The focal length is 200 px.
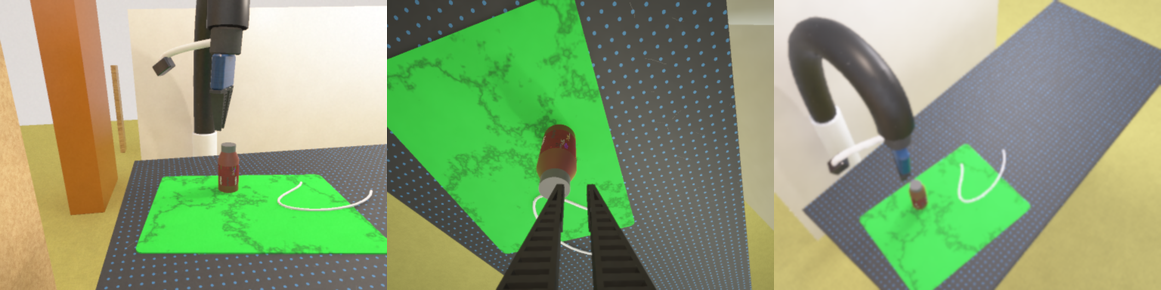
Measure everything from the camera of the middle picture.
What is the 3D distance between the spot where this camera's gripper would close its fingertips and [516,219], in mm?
246

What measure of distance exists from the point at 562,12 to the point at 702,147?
10.02 inches

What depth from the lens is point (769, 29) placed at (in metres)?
0.503

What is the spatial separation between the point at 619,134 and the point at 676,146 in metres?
0.087

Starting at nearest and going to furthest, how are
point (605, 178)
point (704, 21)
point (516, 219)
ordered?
point (704, 21)
point (605, 178)
point (516, 219)

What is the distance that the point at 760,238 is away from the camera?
1599 millimetres

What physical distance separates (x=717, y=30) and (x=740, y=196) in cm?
28.0

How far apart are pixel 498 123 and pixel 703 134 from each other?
10.90 inches

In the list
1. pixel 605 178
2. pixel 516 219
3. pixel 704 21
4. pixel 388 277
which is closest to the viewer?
pixel 704 21

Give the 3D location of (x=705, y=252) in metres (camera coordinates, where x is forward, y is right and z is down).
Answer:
(0.436, 0.269, 0.232)

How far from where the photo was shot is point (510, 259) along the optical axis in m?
0.423

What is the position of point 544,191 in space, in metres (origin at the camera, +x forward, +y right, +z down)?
(0.192, -0.035, 0.044)

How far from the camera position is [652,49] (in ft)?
0.729

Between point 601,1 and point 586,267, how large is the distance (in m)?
0.485

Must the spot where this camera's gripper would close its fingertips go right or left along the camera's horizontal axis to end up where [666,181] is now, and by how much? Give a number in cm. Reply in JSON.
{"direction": "right", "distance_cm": 14.1}

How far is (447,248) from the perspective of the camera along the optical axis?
4.997ft

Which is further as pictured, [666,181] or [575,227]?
[575,227]

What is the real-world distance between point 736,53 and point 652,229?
2.097ft

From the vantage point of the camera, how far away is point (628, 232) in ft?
1.277

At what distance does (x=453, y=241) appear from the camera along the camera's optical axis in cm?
147.9

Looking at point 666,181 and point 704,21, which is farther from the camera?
point 666,181

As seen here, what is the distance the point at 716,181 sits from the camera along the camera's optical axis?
0.328 metres

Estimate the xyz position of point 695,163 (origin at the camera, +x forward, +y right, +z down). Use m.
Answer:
(0.307, 0.175, 0.028)

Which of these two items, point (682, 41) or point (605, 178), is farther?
point (605, 178)

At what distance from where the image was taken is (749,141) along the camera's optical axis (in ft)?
2.574

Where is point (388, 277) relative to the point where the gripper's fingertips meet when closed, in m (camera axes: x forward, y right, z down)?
(1.543, -1.614, 1.081)

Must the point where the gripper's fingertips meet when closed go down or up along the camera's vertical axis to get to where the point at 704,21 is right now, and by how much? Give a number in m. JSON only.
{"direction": "up", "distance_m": 0.163}
